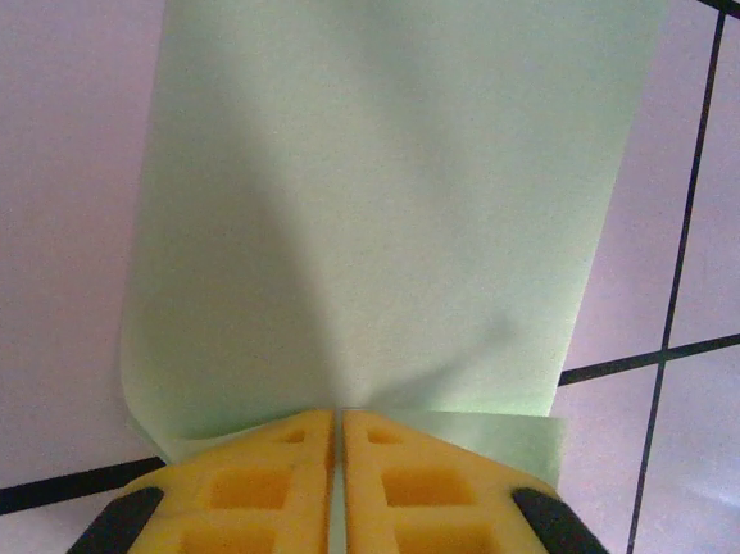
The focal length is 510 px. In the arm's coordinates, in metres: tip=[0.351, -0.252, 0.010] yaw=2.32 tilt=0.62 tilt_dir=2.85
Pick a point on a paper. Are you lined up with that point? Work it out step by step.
Paper: pixel (390, 118)
Spot straight below the gripper: (332, 431)
Error right in the image ≈ 0.011 m
Error up in the image ≈ 0.058 m
Image right, in the arm's axes = (cos(yaw), sin(yaw)) = (cos(2.32), sin(2.32)) = (-0.681, 0.732)
Image up, in the arm's axes = (-sin(yaw), cos(yaw)) = (-0.732, -0.681)
Move = error right × image right + error up × image up = 0.011 × (-0.681, 0.732) + 0.058 × (-0.732, -0.681) = (-0.050, -0.031) m
Goal = tip + move = (0.351, -0.252) + (-0.050, -0.031) = (0.301, -0.283) m
Distance to move = √((-0.050)² + (-0.031)²) = 0.059 m
Lined up (within 0.02 m)? 0.059 ≥ 0.02, so no
